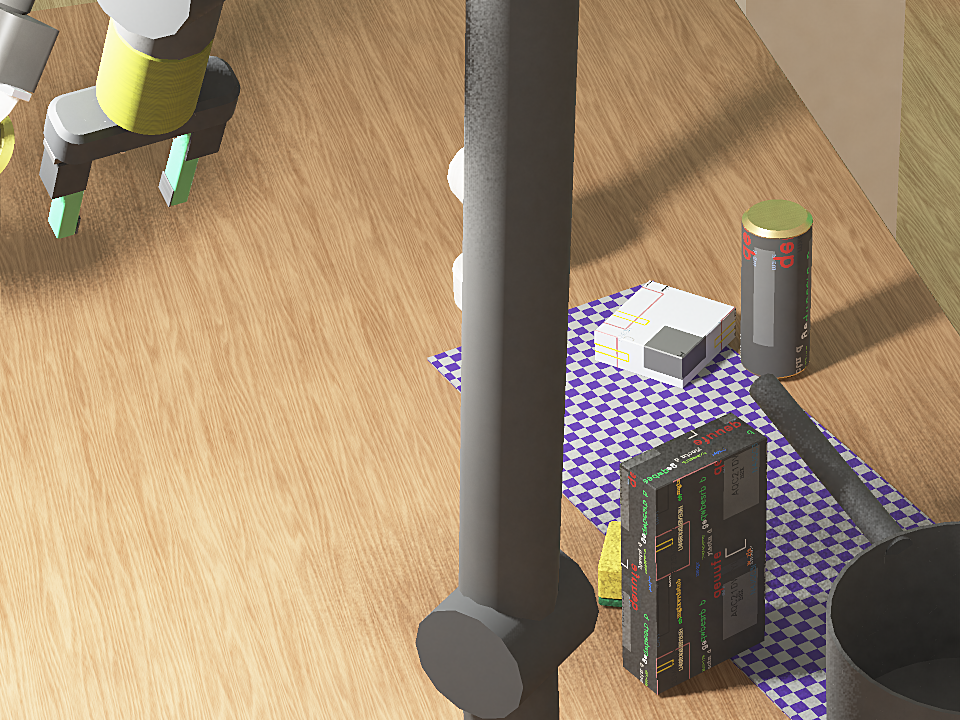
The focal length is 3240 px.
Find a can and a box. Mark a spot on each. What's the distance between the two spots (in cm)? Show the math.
Can: pixel (776, 288), depth: about 242.6 cm
Box: pixel (665, 334), depth: about 248.3 cm
Difference in the image plane: about 8.7 cm
Depth difference = 248.3 - 242.6 = 5.7 cm
Distance = sqrt(difference in the image plane^2 + depth difference^2) = sqrt(8.7^2 + 5.7^2) = 10.4 cm
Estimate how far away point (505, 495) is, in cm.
190.0
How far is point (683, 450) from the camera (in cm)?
211.1
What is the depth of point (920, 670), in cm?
217.8
